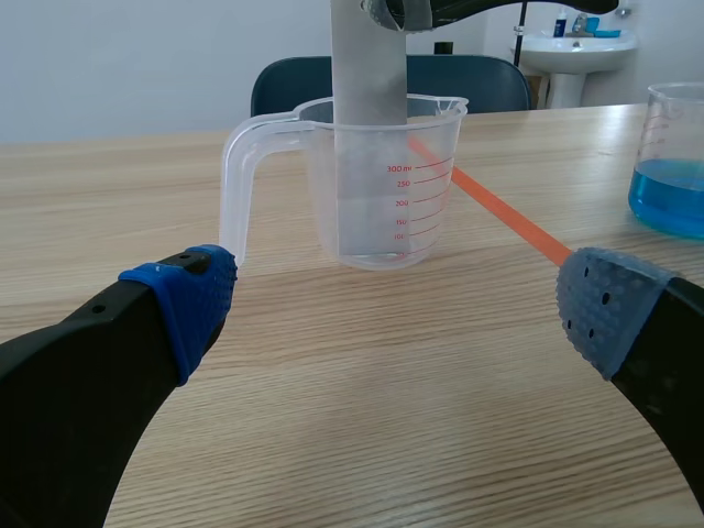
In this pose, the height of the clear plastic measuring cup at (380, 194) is 9 cm.
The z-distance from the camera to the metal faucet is 167 cm.
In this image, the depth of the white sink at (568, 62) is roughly 165 cm.
